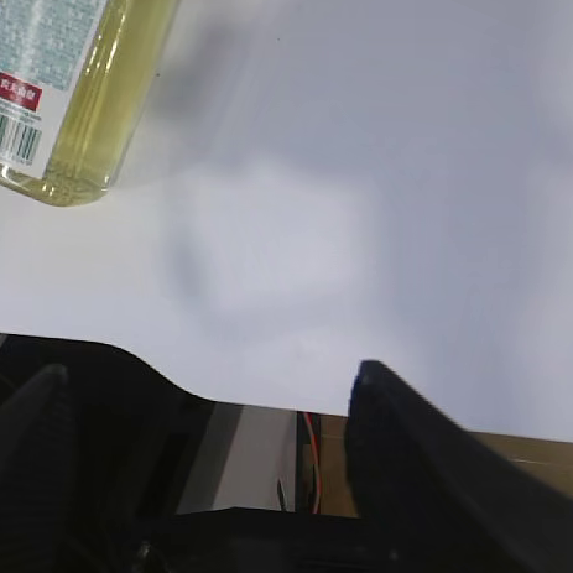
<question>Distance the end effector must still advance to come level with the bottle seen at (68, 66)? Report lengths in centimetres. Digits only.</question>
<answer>13.5</answer>
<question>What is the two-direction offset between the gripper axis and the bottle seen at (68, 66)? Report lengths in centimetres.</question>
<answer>left by 4.9 / up by 4.3</answer>
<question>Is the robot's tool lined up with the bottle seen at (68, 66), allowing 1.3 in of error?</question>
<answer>No.</answer>
